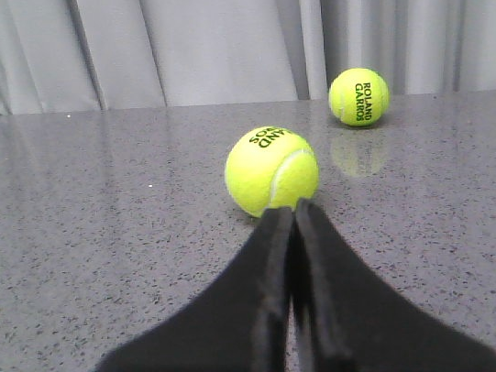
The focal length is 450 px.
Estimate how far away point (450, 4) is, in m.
0.632
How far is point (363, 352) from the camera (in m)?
0.059
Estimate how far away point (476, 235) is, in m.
0.295
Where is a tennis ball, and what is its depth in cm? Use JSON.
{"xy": [271, 166], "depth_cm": 30.1}
